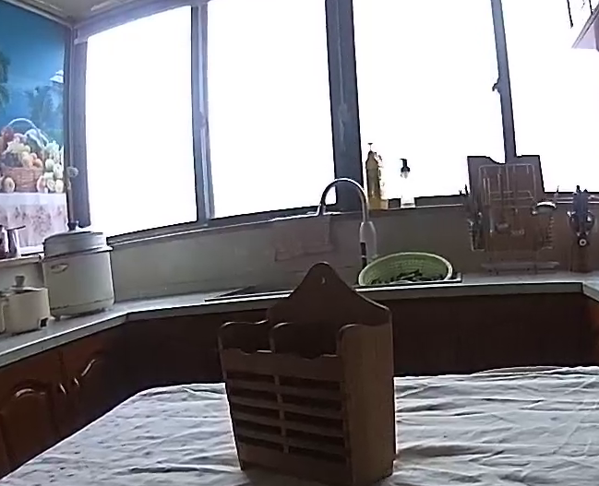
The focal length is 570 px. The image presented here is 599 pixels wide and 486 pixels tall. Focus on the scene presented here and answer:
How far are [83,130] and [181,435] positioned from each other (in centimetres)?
245.2

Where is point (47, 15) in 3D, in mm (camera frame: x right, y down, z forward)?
(-1266, -1196, 2486)

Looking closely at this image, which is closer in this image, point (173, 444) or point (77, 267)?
point (173, 444)

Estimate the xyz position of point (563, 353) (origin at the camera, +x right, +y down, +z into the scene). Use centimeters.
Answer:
(73.4, 28.9, 144.5)

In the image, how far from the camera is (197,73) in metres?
2.575

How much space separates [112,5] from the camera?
265.6 cm

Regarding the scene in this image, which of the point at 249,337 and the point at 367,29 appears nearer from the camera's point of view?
the point at 249,337

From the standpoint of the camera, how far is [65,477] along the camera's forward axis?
0.527 m

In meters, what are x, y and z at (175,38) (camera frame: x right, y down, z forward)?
(-0.620, -1.019, 2.619)

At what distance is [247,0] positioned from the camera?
2.539 m

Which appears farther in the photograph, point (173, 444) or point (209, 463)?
point (173, 444)

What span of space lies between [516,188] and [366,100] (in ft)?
2.678

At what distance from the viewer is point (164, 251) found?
7.977 feet

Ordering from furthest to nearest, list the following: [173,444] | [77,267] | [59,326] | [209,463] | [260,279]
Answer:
[260,279], [77,267], [59,326], [173,444], [209,463]

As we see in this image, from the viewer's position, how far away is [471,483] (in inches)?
16.17

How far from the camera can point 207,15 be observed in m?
2.586

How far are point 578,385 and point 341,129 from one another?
74.32 inches

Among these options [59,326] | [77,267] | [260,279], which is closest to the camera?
[59,326]

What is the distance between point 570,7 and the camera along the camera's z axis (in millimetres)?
1920

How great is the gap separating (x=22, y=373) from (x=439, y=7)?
209.7 centimetres

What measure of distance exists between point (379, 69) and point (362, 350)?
2124mm

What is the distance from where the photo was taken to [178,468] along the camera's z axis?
518 millimetres

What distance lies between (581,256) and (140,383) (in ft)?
5.065
